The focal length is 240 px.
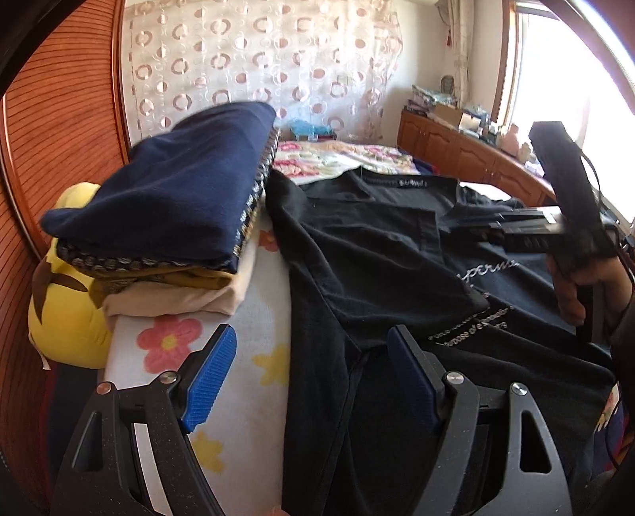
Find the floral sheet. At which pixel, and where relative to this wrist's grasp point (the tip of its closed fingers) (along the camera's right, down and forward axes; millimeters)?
[246, 357], offset (-43, 24, 19)

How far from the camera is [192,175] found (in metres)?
0.128

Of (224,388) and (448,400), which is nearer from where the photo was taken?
(448,400)

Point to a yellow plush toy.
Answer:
(67, 317)

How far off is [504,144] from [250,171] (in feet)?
6.146

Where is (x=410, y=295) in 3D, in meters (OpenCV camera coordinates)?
(0.074, 0.021, 0.176)

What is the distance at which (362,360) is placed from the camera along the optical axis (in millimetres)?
141

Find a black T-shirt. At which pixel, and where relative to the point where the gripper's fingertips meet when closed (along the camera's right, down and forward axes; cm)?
(377, 254), offset (5.6, -4.7, 7.7)

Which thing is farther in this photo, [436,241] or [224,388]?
[436,241]

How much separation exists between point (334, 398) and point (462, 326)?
0.112m

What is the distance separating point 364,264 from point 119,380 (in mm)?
215

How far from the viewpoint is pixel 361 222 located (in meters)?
0.254

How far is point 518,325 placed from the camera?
0.520 ft

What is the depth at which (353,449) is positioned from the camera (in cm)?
10.5

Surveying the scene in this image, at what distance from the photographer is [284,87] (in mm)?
1506

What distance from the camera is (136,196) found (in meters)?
0.109

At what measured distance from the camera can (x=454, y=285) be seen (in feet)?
0.541

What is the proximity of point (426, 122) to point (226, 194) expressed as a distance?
2.054 meters

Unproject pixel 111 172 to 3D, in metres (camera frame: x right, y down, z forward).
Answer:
(-0.829, -0.392, 0.703)

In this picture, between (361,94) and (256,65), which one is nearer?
(256,65)
